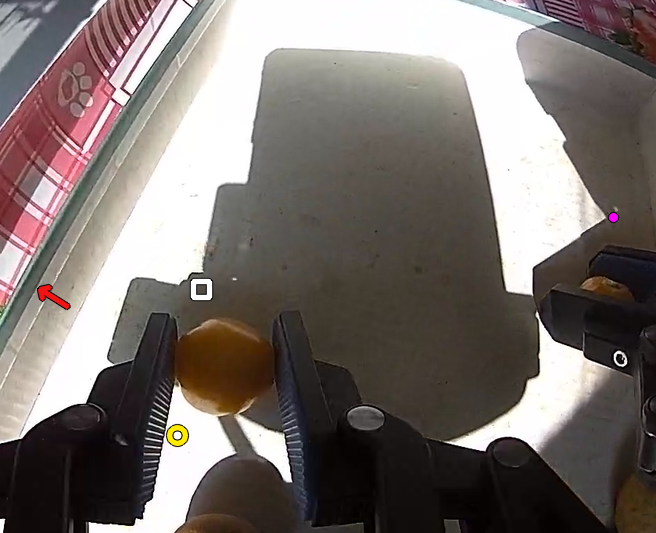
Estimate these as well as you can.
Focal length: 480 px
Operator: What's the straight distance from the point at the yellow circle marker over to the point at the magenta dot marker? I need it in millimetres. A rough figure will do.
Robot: 173
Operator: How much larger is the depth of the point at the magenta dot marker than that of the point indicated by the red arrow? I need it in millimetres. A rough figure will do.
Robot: 63
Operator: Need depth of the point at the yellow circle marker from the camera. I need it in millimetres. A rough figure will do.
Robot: 120
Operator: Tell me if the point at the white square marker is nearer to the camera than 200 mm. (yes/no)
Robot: Yes.
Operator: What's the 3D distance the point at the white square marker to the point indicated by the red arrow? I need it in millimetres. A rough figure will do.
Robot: 47
